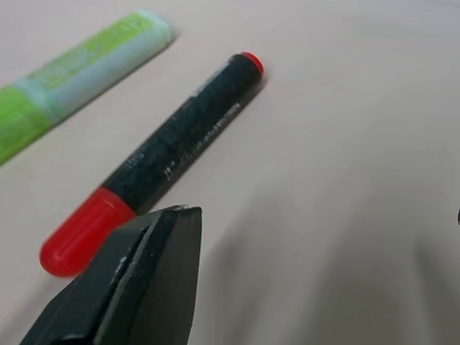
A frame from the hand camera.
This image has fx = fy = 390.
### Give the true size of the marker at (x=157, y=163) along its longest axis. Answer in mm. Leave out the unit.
117

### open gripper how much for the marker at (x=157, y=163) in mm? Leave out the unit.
19

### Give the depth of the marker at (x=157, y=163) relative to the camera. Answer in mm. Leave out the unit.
143

